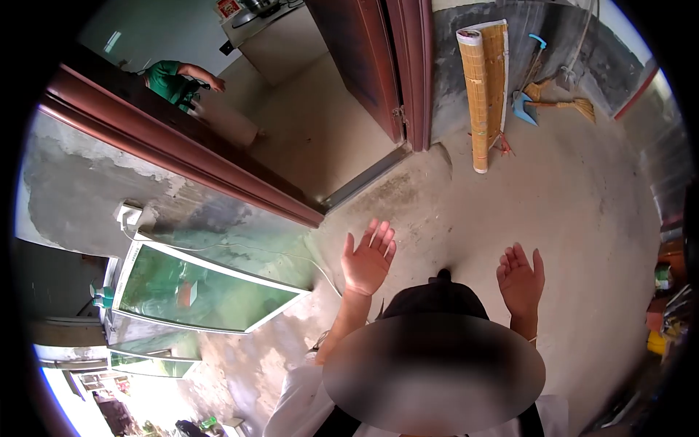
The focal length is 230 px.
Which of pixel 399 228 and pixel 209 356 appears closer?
pixel 399 228

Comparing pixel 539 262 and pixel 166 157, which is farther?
pixel 166 157

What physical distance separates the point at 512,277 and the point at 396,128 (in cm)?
122.4

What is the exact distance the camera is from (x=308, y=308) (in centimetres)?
152.3

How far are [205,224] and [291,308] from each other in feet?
3.19

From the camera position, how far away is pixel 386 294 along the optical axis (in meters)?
1.52

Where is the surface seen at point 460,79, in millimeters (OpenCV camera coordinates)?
(517, -776, 862)

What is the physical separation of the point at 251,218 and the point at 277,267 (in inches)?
28.28

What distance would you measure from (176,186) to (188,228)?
0.27m

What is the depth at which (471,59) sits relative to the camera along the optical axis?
60.6 centimetres

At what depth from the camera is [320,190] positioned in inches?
61.21

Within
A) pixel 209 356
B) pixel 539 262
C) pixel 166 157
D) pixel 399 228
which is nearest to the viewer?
pixel 539 262

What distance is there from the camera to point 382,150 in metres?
1.47

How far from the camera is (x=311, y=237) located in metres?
1.53

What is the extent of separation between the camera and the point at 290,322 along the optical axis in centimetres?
156.4

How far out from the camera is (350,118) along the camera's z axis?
60.19 inches

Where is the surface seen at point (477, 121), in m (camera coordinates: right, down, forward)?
(0.609, -0.571, 0.938)

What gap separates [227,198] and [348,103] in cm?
123.2

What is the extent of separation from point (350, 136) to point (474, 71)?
3.405 feet

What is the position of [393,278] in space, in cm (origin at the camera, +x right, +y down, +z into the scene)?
(23.3, 30.6, 145.8)

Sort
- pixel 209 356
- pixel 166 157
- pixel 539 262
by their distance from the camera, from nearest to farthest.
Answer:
pixel 539 262 < pixel 166 157 < pixel 209 356

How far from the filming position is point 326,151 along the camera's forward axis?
1610 millimetres
